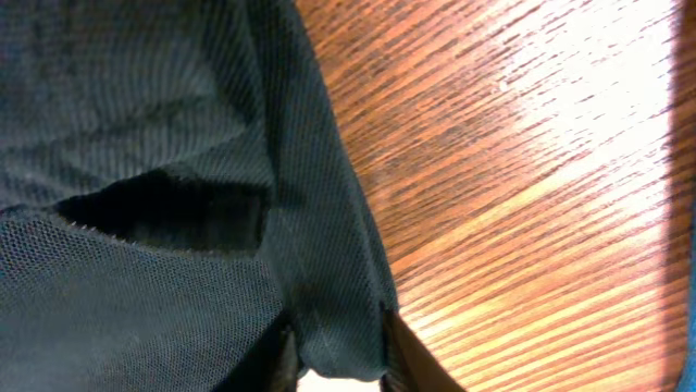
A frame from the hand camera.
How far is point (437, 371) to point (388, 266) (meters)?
Approximately 0.034 m.
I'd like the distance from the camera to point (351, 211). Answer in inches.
Approximately 3.0 in.
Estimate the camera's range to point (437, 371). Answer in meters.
Approximately 0.061 m.
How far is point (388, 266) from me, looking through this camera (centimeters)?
Approximately 9.2 cm.
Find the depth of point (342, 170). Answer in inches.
Approximately 2.8 in.
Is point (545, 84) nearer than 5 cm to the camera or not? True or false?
False.
